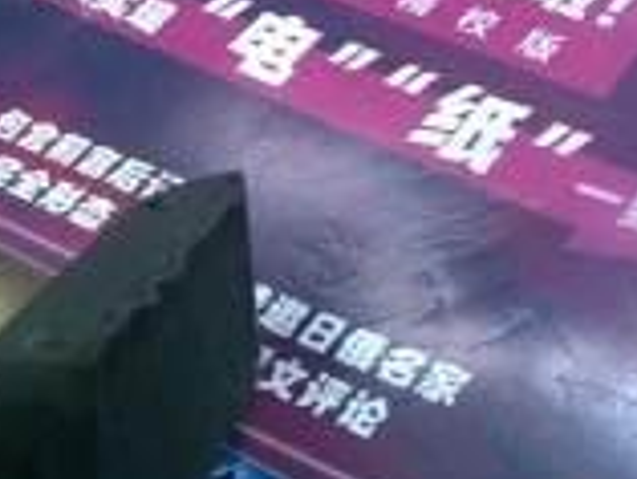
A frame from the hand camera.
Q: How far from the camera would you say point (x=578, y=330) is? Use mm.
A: Roughly 96 mm.
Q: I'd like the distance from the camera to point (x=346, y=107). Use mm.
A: Roughly 118 mm.
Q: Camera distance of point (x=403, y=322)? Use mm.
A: Roughly 102 mm.
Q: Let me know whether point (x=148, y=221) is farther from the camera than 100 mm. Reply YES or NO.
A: NO.
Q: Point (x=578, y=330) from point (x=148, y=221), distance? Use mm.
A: Roughly 47 mm.
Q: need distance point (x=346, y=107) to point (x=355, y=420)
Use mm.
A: Roughly 42 mm.
